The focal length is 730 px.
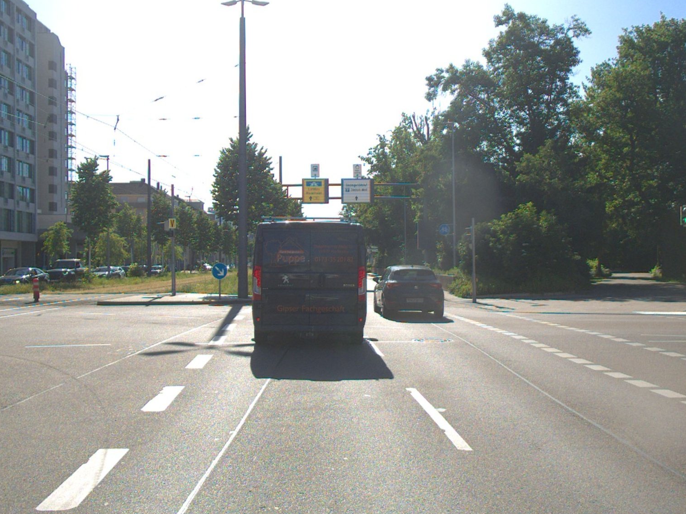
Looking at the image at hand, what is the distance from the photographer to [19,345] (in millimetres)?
12872

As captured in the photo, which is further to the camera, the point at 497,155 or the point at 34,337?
the point at 497,155

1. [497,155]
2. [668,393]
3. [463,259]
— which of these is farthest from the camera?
[497,155]

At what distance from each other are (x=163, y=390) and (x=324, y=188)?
145 ft

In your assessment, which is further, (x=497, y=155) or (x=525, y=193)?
(x=497, y=155)

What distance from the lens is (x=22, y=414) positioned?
7.18 metres

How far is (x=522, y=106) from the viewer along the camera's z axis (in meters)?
51.4

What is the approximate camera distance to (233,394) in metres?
8.41

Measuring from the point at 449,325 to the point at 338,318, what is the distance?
5.54m

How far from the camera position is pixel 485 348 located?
12.8m

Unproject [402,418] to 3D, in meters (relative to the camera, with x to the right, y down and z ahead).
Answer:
(0.59, 1.52, 7.24)

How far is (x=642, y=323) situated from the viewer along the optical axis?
17746 mm

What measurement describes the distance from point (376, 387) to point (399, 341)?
16.2ft

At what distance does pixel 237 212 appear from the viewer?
120ft

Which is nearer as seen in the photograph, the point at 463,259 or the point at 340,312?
the point at 340,312

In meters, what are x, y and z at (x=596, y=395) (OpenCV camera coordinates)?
(2.89, 1.50, 8.39)

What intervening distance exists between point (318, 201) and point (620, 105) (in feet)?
86.2

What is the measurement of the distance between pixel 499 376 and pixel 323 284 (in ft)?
12.3

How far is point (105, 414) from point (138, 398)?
2.68 ft

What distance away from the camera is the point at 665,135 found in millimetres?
49817

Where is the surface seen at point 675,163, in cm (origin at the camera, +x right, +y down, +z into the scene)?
(2383, -637, 5259)

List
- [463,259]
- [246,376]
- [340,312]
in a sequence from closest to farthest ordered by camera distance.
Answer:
[246,376], [340,312], [463,259]

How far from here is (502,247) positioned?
117 ft
